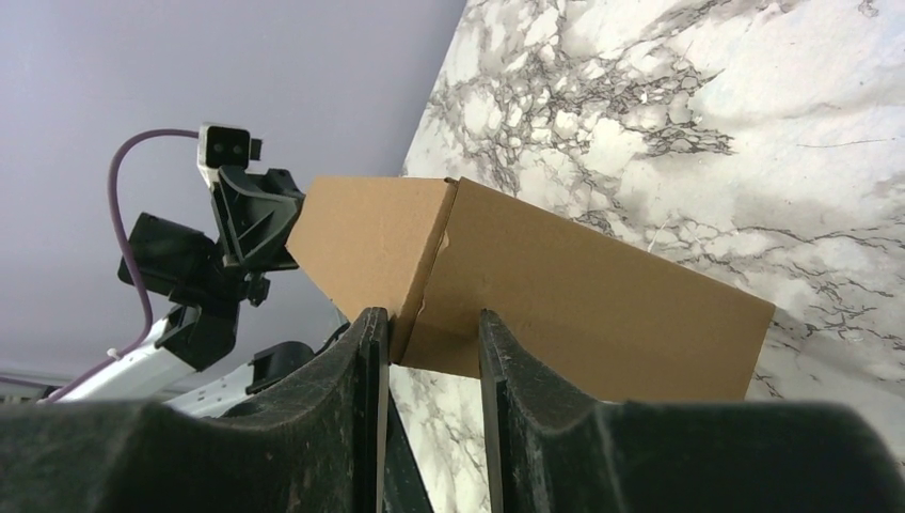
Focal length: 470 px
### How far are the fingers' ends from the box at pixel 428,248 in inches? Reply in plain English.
About 0.9 inches from the box at pixel 428,248.

